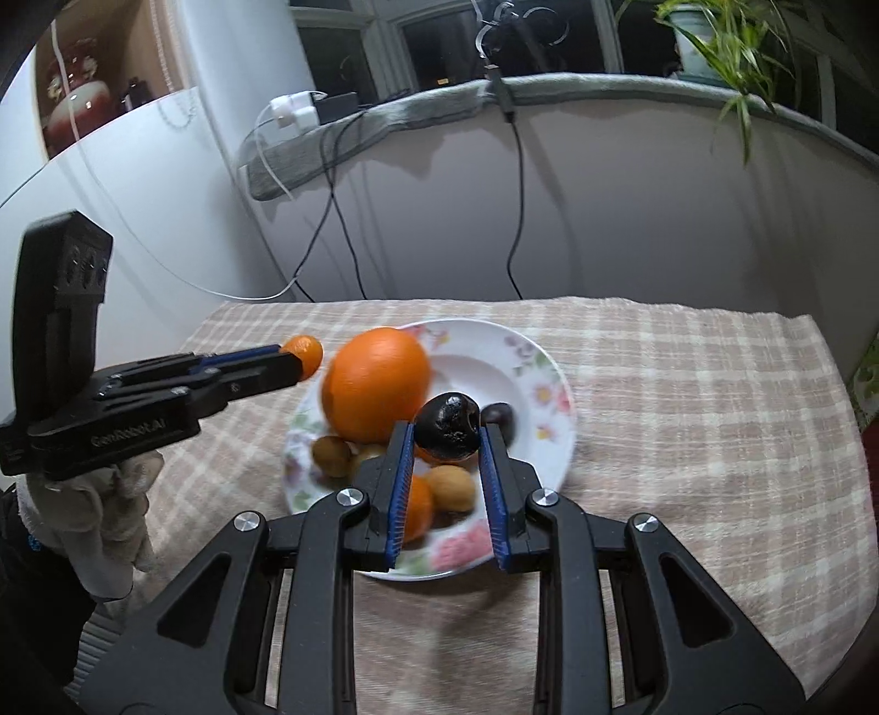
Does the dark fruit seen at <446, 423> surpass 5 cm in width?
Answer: no
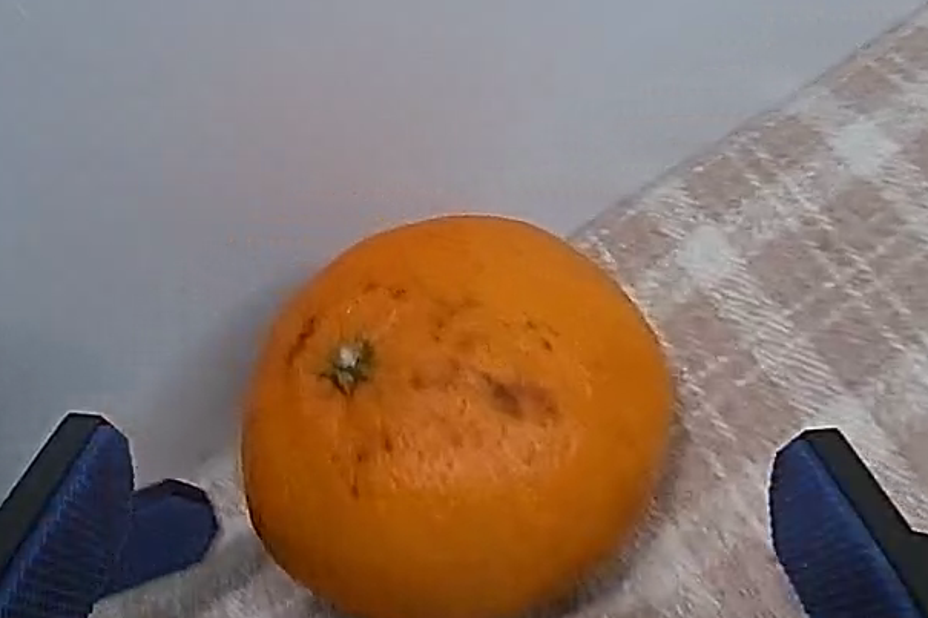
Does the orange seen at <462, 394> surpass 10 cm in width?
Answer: no
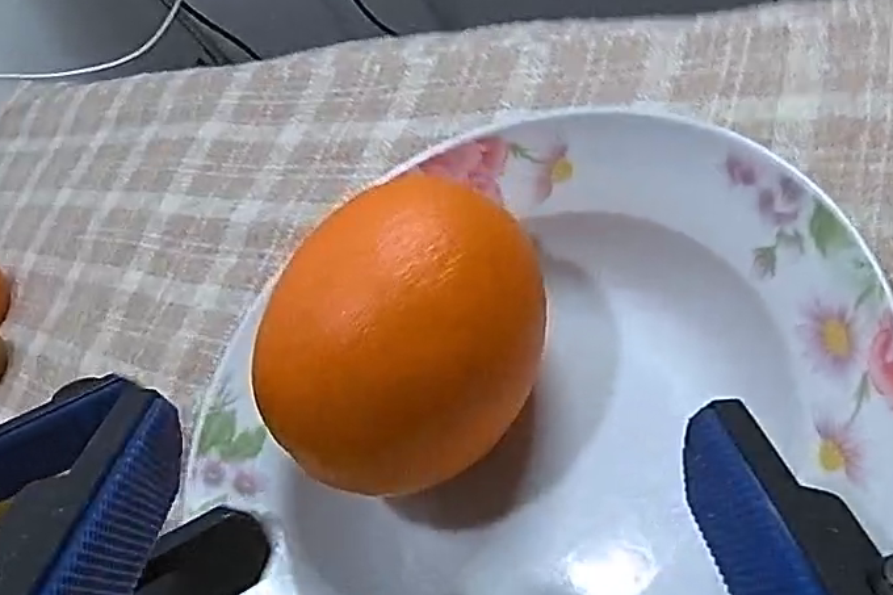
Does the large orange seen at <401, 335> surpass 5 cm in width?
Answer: yes
